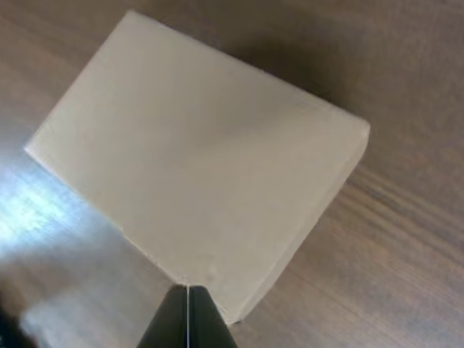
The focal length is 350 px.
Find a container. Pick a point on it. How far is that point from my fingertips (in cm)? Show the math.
Where the fingertips would meet: at (188, 300), depth: about 9.5 cm
Container: at (193, 162), depth: about 23.3 cm
Forward = object depth - fingertip depth = 23.3 - 9.5 = 13.8 cm
Right of the fingertips: about 0.3 cm
Down from the fingertips: about -4.1 cm
Distance = sqrt(forward^2 + right^2 + down^2) = sqrt(13.8^2 + 0.3^2 + (-4.1)^2) = 14.4 cm
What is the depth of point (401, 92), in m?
0.278
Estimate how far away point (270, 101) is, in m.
0.218
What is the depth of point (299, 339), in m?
0.288
